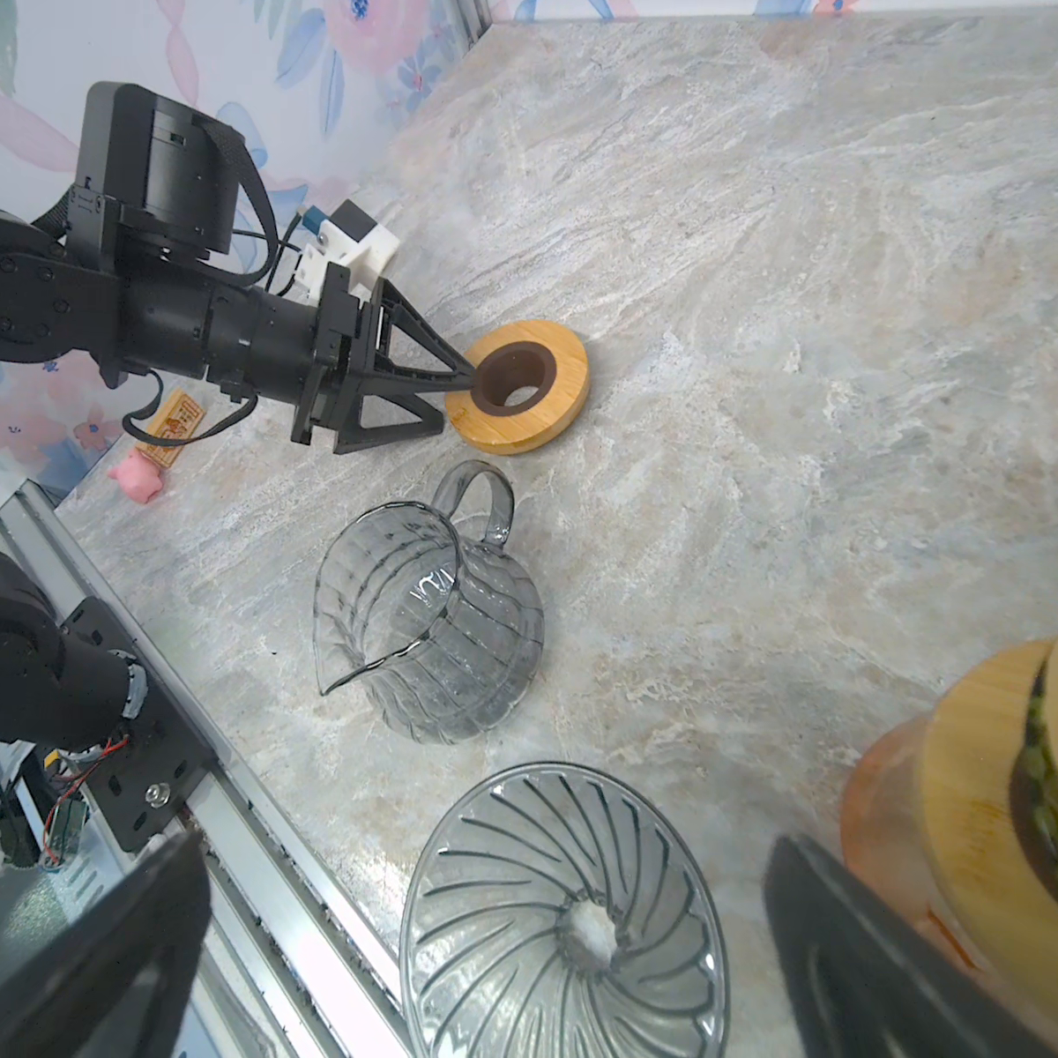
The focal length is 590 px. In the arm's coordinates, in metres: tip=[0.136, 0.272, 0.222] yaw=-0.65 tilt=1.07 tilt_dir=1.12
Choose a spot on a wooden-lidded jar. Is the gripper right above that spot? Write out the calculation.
Wooden-lidded jar: pixel (972, 805)
Going straight down, the gripper lands at: (647, 906)
Error right in the picture ≈ 0.103 m
Error up in the picture ≈ 0.018 m
Picture right, in the arm's axes = (cos(yaw), sin(yaw)) = (cos(-0.65), sin(-0.65)) = (0.796, -0.605)
Picture up, in the arm's axes = (-sin(yaw), cos(yaw)) = (0.605, 0.796)
Move = error right × picture right + error up × picture up = 0.103 × (0.796, -0.605) + 0.018 × (0.605, 0.796) = (0.093, -0.048) m
New position = tip + move = (0.136, 0.272) + (0.093, -0.048) = (0.229, 0.224) m
Length of the move = √(0.093² + (-0.048)²) = 0.105 m
Lined up (within 0.02 m)? 0.105 ≥ 0.02, so no
